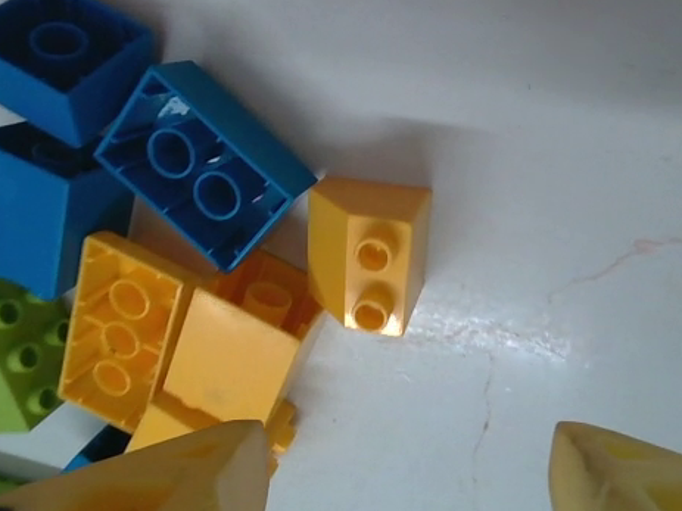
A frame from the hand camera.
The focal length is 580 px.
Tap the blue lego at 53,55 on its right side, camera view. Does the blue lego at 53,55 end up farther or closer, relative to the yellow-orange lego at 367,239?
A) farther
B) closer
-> A
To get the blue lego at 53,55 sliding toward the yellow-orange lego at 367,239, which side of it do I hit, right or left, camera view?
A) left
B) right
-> A
